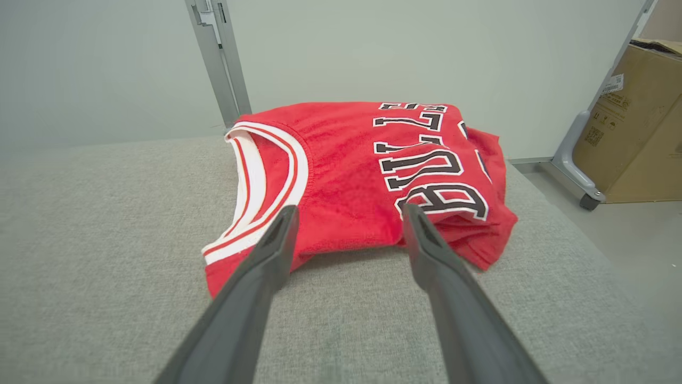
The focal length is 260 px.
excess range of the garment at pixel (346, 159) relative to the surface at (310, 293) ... 0.036 m
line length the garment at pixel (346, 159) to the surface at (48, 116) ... 0.778 m
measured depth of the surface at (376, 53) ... 0.579 m
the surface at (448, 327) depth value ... 0.067 m
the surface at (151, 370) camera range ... 0.143 m
